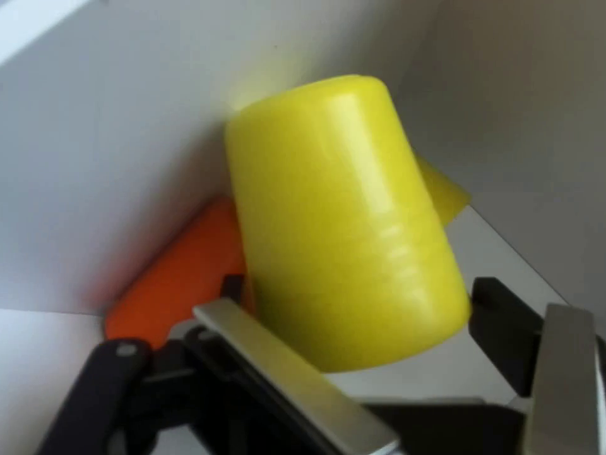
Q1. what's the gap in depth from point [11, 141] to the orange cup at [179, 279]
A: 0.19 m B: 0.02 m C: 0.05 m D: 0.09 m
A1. D

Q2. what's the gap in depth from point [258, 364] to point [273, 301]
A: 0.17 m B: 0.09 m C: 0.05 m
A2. C

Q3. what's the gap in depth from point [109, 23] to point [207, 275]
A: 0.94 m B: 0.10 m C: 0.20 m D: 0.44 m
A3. B

